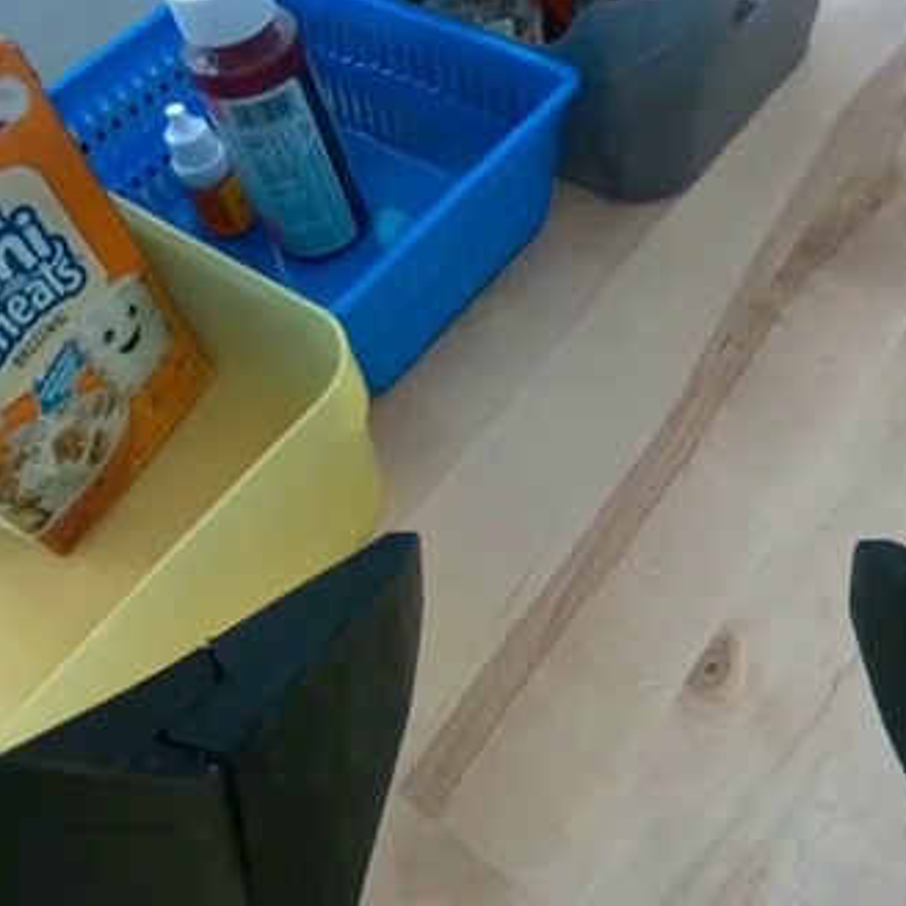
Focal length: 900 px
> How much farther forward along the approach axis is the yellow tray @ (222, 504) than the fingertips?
6.8 centimetres.
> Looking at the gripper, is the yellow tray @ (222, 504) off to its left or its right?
Left.
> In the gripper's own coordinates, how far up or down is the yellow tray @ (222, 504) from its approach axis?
2.4 centimetres down.
